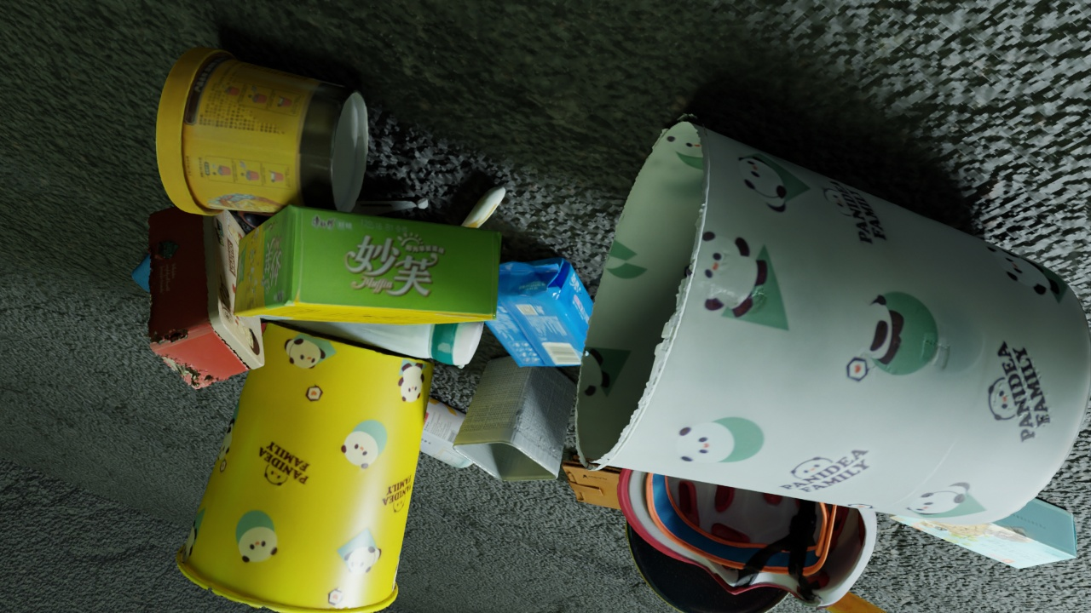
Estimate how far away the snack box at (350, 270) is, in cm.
62.4
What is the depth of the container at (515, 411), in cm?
84.8
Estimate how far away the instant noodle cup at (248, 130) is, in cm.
56.3
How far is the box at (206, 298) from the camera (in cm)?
72.0
